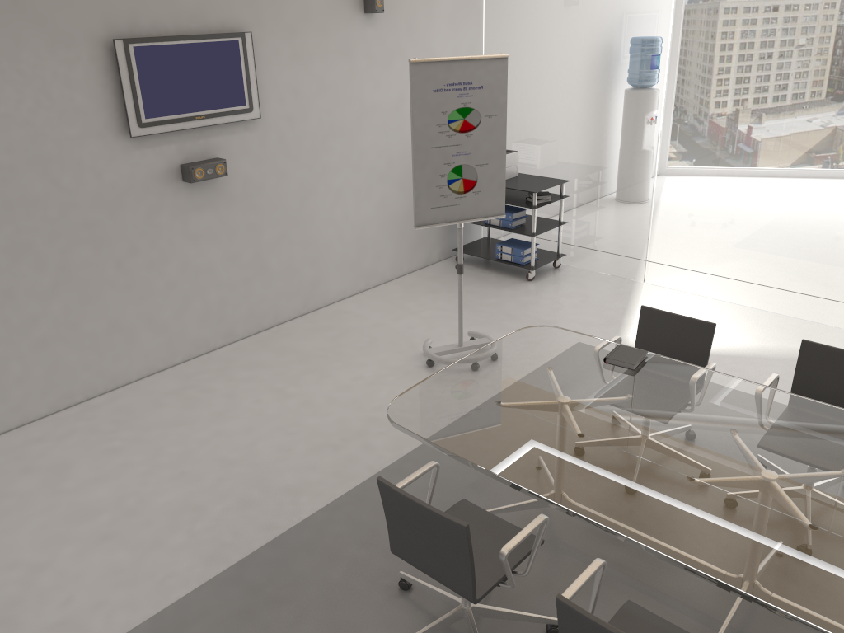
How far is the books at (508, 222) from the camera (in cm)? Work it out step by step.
Edges: (485, 224), (525, 221)
Physical span: about 38.8 cm
Apparent span = sqrt((525 - 485)^2 + (224 - 221)^2) = 40 px
Focal length: about 730 px
Depth = focal length * physical span / apparent span = 730 * 38.8 / 40 = 708.1 cm
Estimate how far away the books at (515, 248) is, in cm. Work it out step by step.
Edges: (496, 244), (530, 248)
Physical span: about 33.4 cm
Apparent span = sqrt((530 - 496)^2 + (248 - 244)^2) = 34 px
Depth = focal length * physical span / apparent span = 730 * 33.4 / 34 = 717.1 cm
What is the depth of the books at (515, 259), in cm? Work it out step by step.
Edges: (495, 257), (531, 259)
Physical span: about 33.9 cm
Apparent span = sqrt((531 - 495)^2 + (259 - 257)^2) = 36 px
Depth = focal length * physical span / apparent span = 730 * 33.9 / 36 = 687.4 cm
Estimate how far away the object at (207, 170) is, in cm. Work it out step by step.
Edges: (181, 174), (226, 166)
Physical span: about 31.9 cm
Apparent span = sqrt((226 - 181)^2 + (174 - 166)^2) = 46 px
Depth = focal length * physical span / apparent span = 730 * 31.9 / 46 = 506.2 cm
